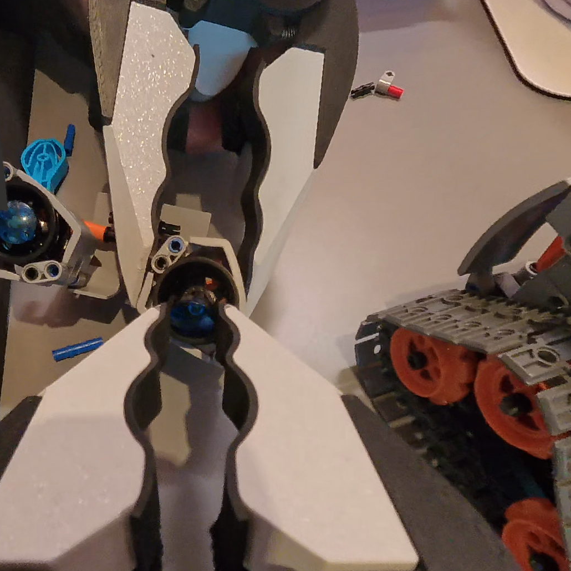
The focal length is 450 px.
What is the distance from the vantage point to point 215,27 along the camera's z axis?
0.609ft

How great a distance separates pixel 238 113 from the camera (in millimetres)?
196

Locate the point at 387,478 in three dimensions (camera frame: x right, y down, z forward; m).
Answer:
(0.017, 0.033, 0.077)

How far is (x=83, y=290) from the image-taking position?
0.180 m

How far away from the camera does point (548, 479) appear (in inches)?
7.02

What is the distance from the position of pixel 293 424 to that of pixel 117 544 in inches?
1.55

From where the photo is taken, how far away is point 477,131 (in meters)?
0.335

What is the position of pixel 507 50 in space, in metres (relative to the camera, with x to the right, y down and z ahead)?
(0.151, -0.163, 0.395)

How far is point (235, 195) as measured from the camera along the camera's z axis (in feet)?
0.889

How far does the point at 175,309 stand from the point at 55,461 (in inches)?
3.27

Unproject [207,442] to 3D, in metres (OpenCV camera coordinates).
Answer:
(-0.034, 0.068, 0.182)

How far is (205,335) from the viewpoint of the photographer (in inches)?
5.94

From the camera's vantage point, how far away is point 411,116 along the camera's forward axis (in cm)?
33.5

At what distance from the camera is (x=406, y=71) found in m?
0.365
